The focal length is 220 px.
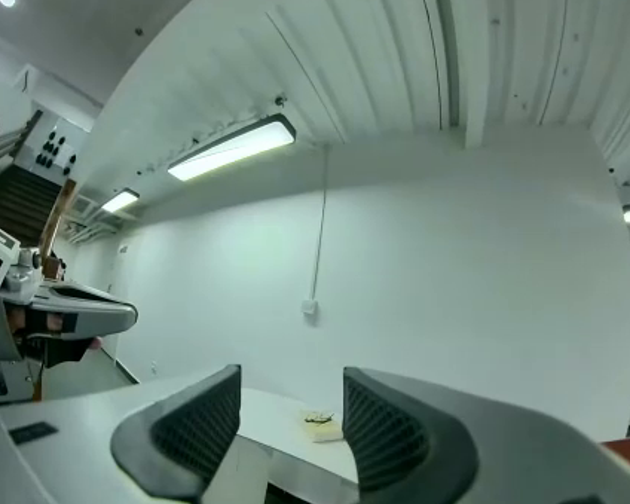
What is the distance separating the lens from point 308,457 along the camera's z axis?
670 mm

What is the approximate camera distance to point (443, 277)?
1181 mm

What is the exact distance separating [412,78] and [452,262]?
1.115 m

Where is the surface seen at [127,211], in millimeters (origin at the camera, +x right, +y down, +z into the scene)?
(-3354, -756, 3191)

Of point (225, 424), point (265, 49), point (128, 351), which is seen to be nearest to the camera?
point (225, 424)

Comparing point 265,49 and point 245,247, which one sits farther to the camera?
point 245,247

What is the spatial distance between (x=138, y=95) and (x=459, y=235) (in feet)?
7.952

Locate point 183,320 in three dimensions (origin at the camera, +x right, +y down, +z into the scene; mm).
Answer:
(-1269, 672, 1901)

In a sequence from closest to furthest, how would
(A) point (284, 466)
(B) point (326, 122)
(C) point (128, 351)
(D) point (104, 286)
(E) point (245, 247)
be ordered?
(A) point (284, 466), (B) point (326, 122), (E) point (245, 247), (C) point (128, 351), (D) point (104, 286)

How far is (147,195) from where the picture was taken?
2830 mm

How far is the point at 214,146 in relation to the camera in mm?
1340

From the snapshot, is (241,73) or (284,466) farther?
(241,73)

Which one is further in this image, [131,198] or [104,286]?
[104,286]

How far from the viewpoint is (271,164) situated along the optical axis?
202.4cm

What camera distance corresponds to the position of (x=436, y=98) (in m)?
1.246

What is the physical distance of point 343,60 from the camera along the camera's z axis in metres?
1.086

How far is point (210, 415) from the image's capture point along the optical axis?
0.067m

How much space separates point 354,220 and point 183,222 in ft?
6.708

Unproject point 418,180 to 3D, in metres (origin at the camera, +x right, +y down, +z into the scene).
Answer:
(0.684, -0.465, 1.404)

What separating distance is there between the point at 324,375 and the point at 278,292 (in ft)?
2.105

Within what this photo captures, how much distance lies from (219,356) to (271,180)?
1580mm

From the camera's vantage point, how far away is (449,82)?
1.108 metres

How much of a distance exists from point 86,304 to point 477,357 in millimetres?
1440
